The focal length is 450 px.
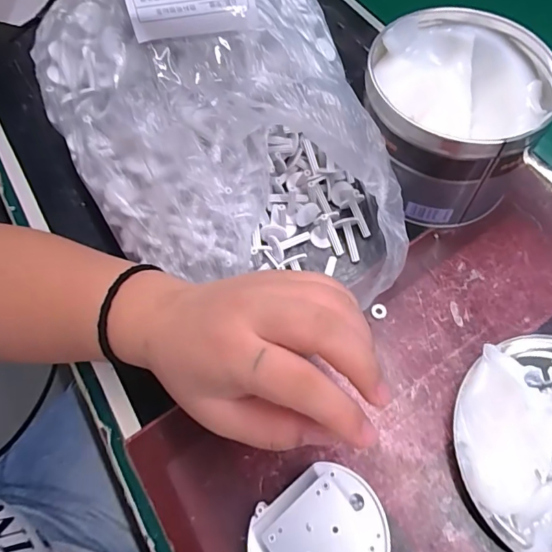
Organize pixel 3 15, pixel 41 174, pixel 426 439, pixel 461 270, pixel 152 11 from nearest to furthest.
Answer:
pixel 152 11 < pixel 426 439 < pixel 461 270 < pixel 41 174 < pixel 3 15

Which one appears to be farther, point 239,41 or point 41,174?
point 41,174

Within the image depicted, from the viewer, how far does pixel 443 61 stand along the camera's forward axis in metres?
0.321

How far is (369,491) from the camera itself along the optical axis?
25.3 centimetres

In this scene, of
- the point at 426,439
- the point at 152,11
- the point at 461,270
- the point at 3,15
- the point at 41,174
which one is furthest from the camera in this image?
the point at 3,15

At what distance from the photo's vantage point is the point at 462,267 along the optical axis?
32.2 centimetres

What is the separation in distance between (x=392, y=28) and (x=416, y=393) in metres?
0.249

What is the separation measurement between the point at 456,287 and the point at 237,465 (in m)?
0.188

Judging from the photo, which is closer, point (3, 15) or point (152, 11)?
point (152, 11)

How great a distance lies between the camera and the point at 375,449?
0.282 metres

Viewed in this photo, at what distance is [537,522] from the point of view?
25.6 centimetres

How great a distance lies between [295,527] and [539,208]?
289 millimetres

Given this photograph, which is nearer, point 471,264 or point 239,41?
point 239,41

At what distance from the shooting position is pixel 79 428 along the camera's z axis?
18.61 inches

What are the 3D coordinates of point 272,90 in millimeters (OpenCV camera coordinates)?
(-2, -112, 260)

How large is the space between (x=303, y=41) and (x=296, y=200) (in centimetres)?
11.4

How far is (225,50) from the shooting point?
271 mm

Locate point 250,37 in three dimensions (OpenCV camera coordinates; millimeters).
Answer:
(-16, -151, 270)

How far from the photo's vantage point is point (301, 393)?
0.586 ft

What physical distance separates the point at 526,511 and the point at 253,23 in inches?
12.94

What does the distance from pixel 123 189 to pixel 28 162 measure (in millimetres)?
140

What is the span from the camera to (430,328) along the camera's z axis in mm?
309

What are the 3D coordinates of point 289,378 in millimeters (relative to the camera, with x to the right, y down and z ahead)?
(6, 39, 181)
